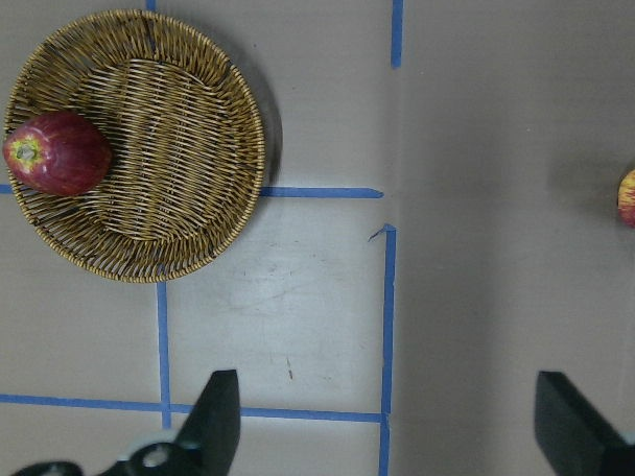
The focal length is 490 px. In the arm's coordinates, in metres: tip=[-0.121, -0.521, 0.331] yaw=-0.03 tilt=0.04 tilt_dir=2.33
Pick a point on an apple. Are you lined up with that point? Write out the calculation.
Apple: at (56, 152)
Spot straight below the gripper: (371, 204)
Offset right in the image: about -0.268 m
Offset up in the image: about 0.057 m
Image right, in the arm's axes = (cos(yaw), sin(yaw)) = (cos(-0.03), sin(-0.03)) = (1.000, -0.030)
Image up, in the arm's axes = (-sin(yaw), cos(yaw)) = (0.030, 1.000)
Move = offset right * image right + offset up * image up = -0.268 * (1.000, -0.030) + 0.057 * (0.030, 1.000) = (-0.266, 0.065) m
Target = tip + move = (-0.121, -0.521) + (-0.266, 0.065) = (-0.387, -0.456) m
Length of the move = sqrt((-0.266)^2 + 0.065^2) = 0.274 m
Lined up (within 0.02 m)? 0.274 >= 0.02, so no
